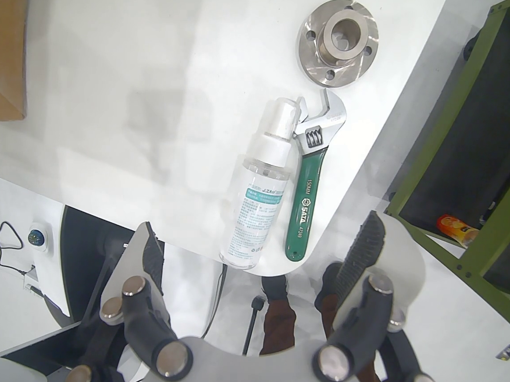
1. Which side should I shove the round metal flange at (349, 26) from, left or right, so it slides out of the frame across the closer side edge? Return JSON.
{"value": "left"}
2. A card covers exactly one half of the image, right or left. Which half must it be if the round metal flange at (349, 26) is hidden? Return JSON.
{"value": "right"}
